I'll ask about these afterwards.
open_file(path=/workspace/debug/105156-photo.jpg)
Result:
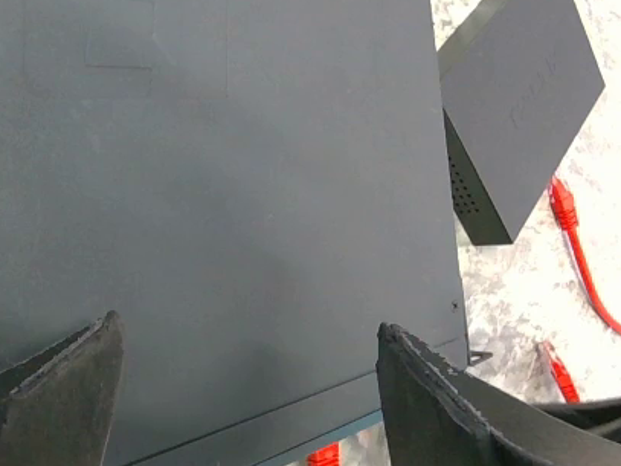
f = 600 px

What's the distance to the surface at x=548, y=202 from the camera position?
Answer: That's 40.7 centimeters.
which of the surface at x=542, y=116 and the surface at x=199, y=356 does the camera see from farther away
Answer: The surface at x=542, y=116 sits farther back.
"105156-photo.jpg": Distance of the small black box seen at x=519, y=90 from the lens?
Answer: Close to 34.1 centimeters.
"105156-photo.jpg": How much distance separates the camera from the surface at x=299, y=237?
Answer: Somewhere near 20.9 centimeters.
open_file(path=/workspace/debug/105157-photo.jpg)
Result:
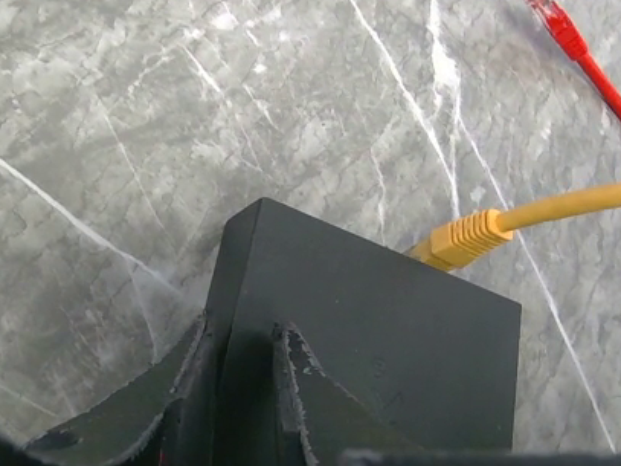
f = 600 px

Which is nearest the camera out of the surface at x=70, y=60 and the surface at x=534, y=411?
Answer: It's the surface at x=70, y=60.
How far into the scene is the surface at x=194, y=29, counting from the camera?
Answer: Maybe 19.2 centimeters.
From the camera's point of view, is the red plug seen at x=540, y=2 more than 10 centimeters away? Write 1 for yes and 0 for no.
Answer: 1
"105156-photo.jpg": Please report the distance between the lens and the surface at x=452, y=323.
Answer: Around 26.2 centimeters.
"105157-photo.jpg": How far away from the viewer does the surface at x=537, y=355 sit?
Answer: I'd estimate 23.6 centimeters.
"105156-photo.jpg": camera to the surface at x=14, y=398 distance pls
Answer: Roughly 8.9 centimeters from the viewpoint.
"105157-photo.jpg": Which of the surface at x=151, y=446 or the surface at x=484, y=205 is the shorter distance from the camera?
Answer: The surface at x=151, y=446 is closer to the camera.
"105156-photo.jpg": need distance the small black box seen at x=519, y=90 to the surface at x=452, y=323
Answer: Looks like 15.2 centimeters.
